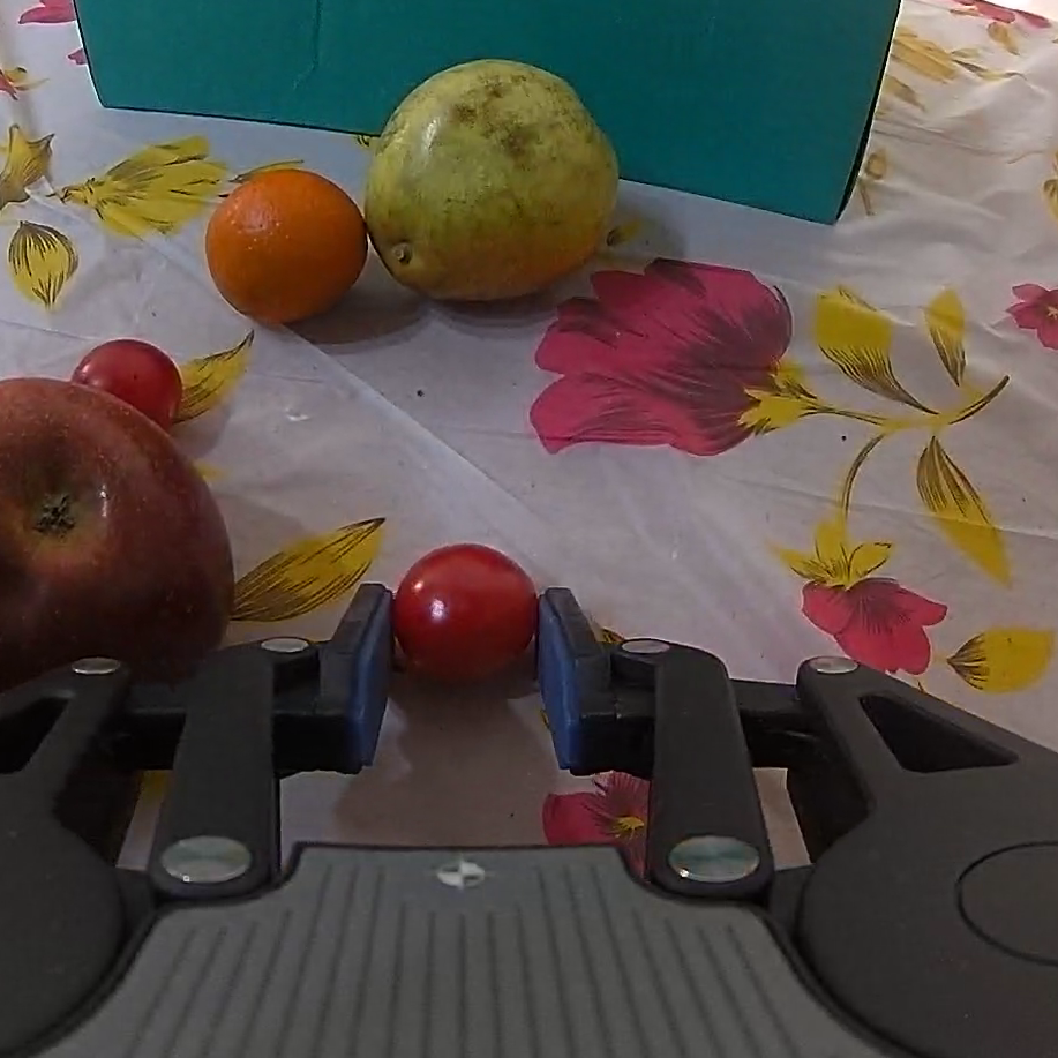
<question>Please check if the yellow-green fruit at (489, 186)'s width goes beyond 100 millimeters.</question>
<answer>No.</answer>
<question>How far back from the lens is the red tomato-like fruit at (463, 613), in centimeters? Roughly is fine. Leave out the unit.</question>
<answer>13</answer>
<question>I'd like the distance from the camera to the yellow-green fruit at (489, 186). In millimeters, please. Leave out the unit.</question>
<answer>195</answer>
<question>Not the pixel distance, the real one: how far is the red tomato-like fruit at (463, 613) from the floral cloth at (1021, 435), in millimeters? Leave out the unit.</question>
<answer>169</answer>
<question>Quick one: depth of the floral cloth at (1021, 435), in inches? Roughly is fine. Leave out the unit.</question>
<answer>8</answer>
